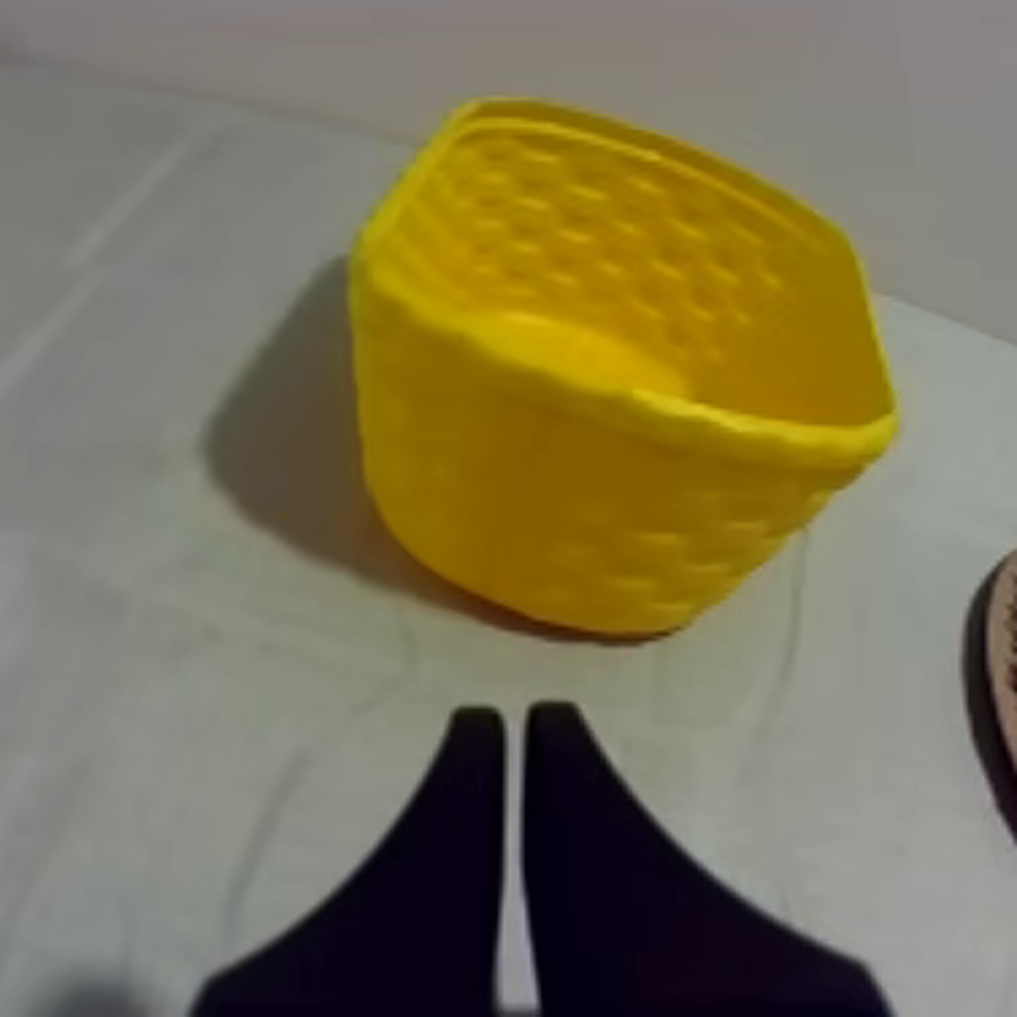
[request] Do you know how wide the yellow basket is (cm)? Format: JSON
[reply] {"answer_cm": 17.3}
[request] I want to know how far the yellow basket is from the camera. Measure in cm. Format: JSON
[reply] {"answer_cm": 30.0}
